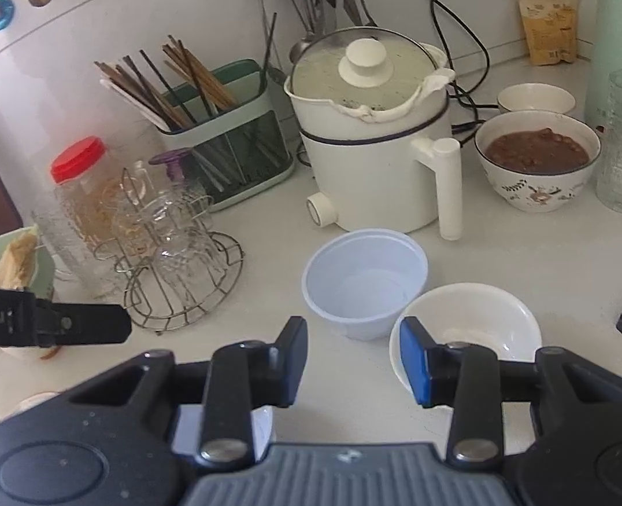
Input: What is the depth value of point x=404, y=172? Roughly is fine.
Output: 42 centimeters
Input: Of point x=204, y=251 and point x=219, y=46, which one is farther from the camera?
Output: point x=219, y=46
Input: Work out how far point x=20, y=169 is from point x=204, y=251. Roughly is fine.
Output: 40 centimeters
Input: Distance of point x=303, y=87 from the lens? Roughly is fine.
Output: 43 centimeters
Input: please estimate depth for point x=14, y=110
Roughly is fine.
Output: 51 centimeters
